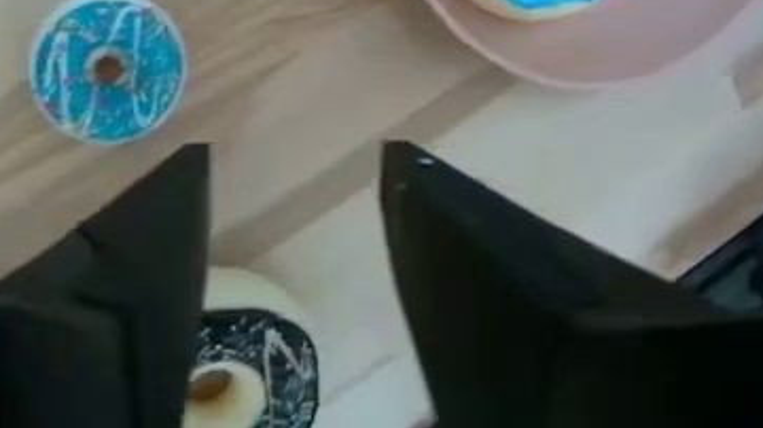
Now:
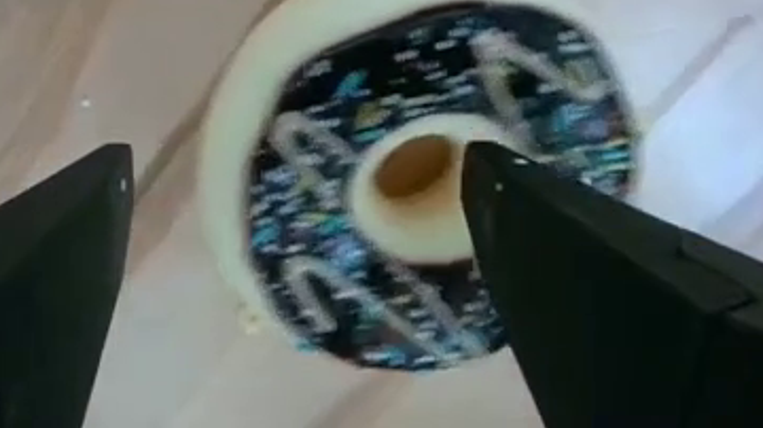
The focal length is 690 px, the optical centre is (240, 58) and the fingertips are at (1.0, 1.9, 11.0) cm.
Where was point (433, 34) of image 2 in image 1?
[248, 322]
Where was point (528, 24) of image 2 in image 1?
[291, 332]
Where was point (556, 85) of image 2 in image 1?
[293, 366]
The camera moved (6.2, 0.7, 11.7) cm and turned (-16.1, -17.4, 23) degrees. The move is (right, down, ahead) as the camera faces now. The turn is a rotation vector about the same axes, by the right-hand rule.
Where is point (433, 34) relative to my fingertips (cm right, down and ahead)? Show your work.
Same point in image 1: (248, 322)
Lens distortion: small
Corrected for the turn = (248, 322) rotated by (16.1, 17.4, -23) degrees = (521, 64)
Disparity in x = 521 - 433 = 88 px
Pixels from centre = 521 - 240 = 281 px
Depth = (focal length · move right - pixels from centre · move ahead) / disparity = (690 · 6.2 - 281 · 11.7) / 88 = (4278 - 3287.7) / 88 = 990.3 / 88 = 11.3 cm
Right of the camera = (x - centre x) · depth / focal length = (433 - 240) · 11.3 / 690 = 3.2 cm
Down from the camera = (y - centre y) · depth / focal length = (34 - 58) · 11.3 / 690 = -0.4 cm
Offset = (right, down, depth) - fingertips = (3.2, -0.4, 11.3) - (1.0, 1.9, 11.0) = (2.2, -2.3, 0.3) cm
If I closed now, would that point be between the fingertips? no
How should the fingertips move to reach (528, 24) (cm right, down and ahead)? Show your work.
Same point in image 1: (291, 332)
Lens distortion: small
Corrected for the turn = (291, 332) rotated by (16.1, 17.4, -23) degrees = (569, 59)
Disparity in x = 569 - 528 = 41 px
Pixels from centre = 569 - 240 = 329 px
Depth = (focal length · move right - pixels from centre · move ahead) / disparity = (690 · 6.2 - 329 · 11.7) / 41 = (4278 - 3849.3) / 41 = 428.7 / 41 = 10.5 cm
Right of the camera = (x - centre x) · depth / focal length = (528 - 240) · 10.5 / 690 = 4.4 cm
Down from the camera = (y - centre y) · depth / focal length = (24 - 58) · 10.5 / 690 = -0.5 cm
Offset = (right, down, depth) - fingertips = (4.4, -0.5, 10.5) - (1.0, 1.9, 11.0) = (3.4, -2.4, -0.5) cm
If I closed now, would that point be between the fingertips? no
